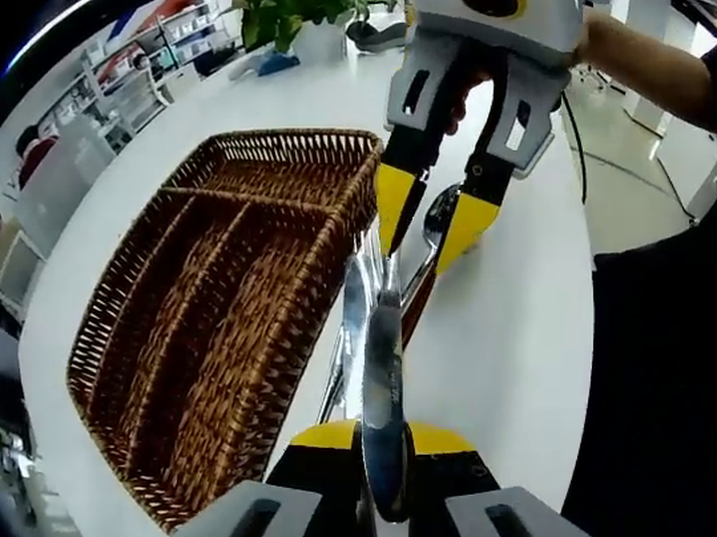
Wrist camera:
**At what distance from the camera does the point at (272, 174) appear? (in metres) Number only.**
0.30

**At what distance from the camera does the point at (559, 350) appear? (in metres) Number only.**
0.16

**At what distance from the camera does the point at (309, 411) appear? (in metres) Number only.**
0.17

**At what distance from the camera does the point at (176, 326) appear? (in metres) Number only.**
0.17

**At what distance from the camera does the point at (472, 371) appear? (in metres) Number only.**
0.16

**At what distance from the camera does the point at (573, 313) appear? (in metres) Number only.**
0.17

